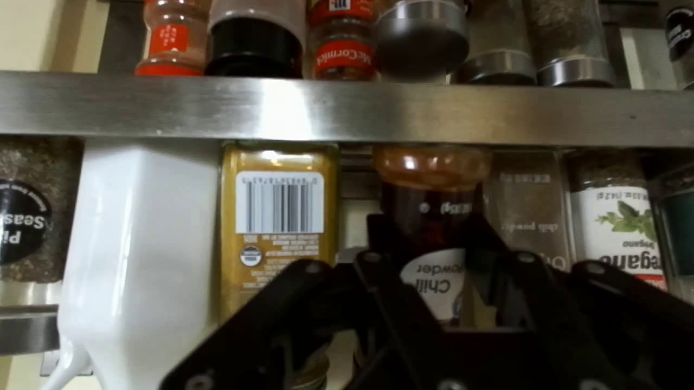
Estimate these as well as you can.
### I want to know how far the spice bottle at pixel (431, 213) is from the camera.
Roughly 15.2 cm.

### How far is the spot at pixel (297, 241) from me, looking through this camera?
Roughly 15.9 cm.

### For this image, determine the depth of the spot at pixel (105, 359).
Roughly 14.4 cm.

